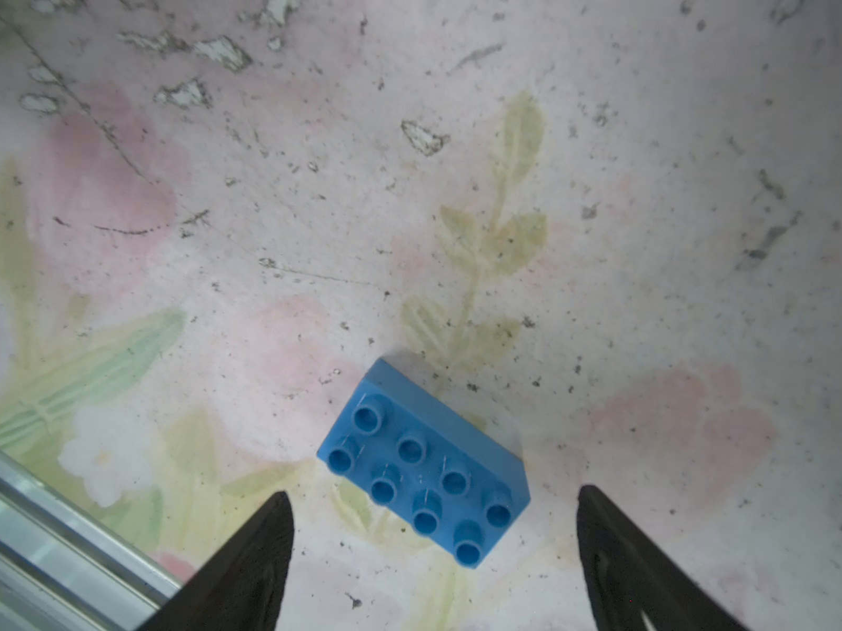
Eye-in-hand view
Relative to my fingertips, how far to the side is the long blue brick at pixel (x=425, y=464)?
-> Left 2 millimetres.
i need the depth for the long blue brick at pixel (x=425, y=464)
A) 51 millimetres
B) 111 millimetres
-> B
